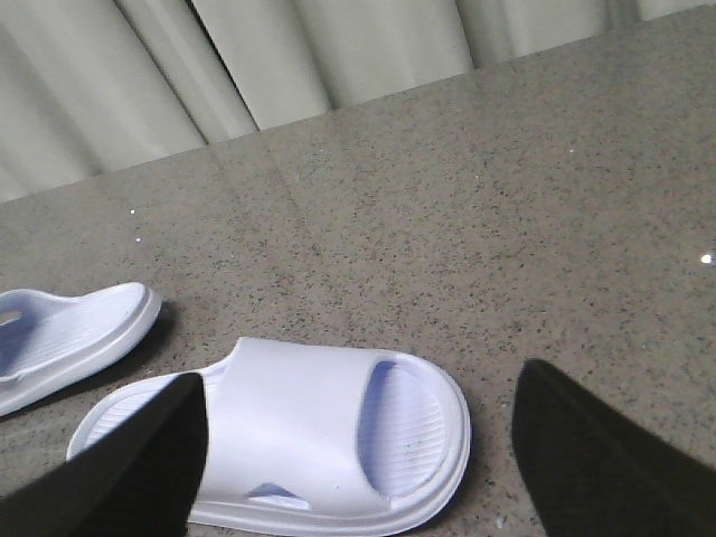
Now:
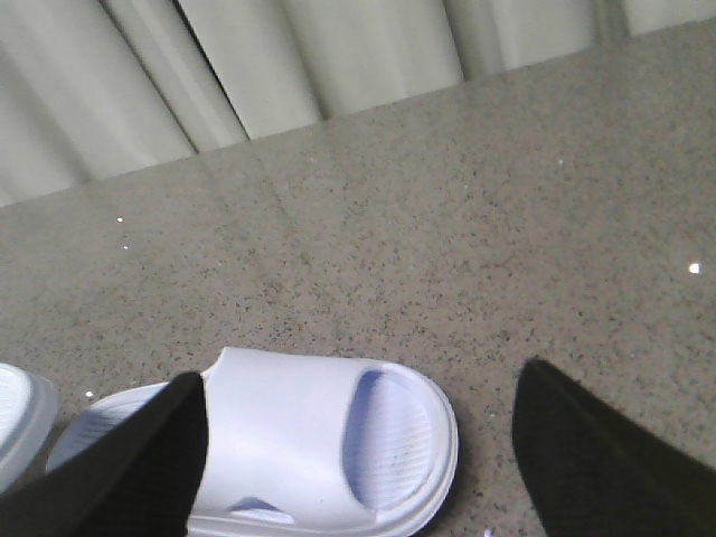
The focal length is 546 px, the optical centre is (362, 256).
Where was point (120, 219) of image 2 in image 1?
[132, 211]
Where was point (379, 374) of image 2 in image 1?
[393, 364]
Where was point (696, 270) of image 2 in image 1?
[708, 260]
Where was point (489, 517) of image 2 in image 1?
[501, 505]
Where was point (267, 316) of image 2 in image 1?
[280, 307]
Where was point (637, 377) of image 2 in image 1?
[648, 368]
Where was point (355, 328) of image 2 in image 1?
[367, 319]
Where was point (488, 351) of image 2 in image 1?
[499, 342]
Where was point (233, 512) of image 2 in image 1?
[251, 498]
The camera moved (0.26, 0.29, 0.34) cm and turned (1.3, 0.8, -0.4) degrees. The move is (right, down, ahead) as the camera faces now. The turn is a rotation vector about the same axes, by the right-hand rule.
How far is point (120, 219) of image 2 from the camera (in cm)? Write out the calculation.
Same point in image 1: (132, 211)
Lens distortion: small
Without the rotation = (132, 211) rotated by (-1.3, -0.8, 0.4) degrees = (124, 222)
Parallax in x = 124 - 120 = 4 px, too small to triangulate
Depth by eye ≈ 60.8 cm
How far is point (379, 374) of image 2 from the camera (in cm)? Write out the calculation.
Same point in image 1: (393, 364)
Lens distortion: small
Without the rotation = (393, 364) rotated by (-1.3, -0.8, 0.4) degrees = (385, 377)
Parallax in x = 385 - 379 = 6 px, too small to triangulate
Depth by eye ≈ 29.7 cm
